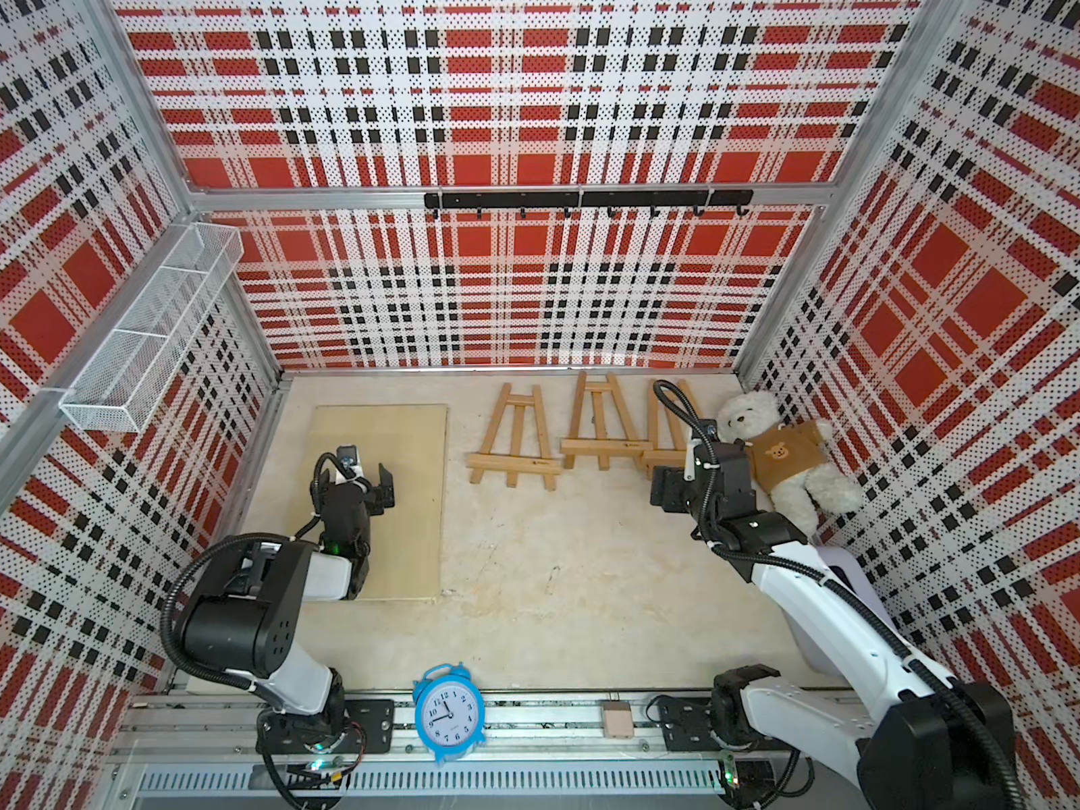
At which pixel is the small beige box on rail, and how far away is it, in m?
(617, 715), 0.748 m
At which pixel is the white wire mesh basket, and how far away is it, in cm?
(121, 378), 70.7 cm
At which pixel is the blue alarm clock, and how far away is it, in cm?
(449, 703), 75.0 cm
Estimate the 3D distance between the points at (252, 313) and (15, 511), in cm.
64.3
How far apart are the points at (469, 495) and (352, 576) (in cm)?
34.8
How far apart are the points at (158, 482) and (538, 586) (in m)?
0.683
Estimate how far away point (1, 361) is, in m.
0.577
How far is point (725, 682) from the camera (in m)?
0.673
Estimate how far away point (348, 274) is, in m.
1.066
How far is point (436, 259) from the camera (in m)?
1.048
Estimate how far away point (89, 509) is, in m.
0.702
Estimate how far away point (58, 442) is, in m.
0.653
